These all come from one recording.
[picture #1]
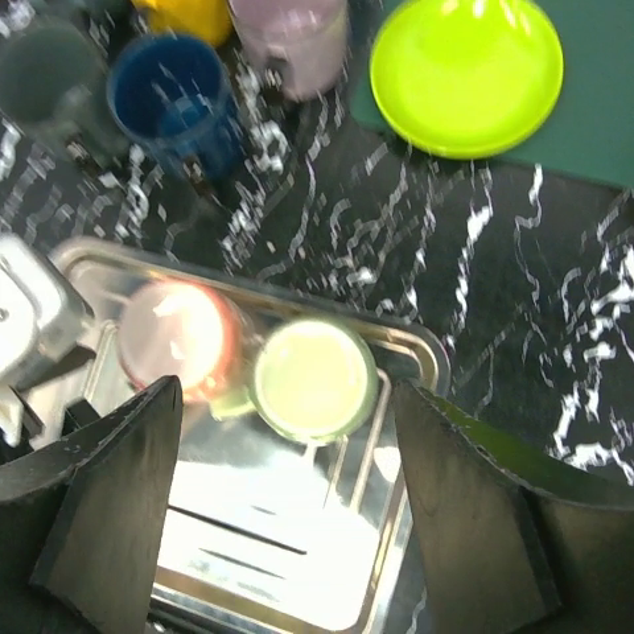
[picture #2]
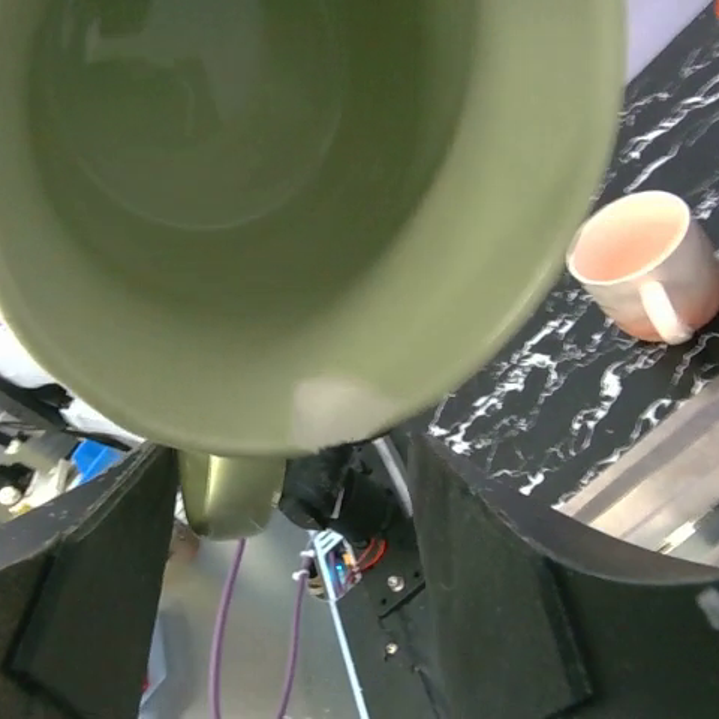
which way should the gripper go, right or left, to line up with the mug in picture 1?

left

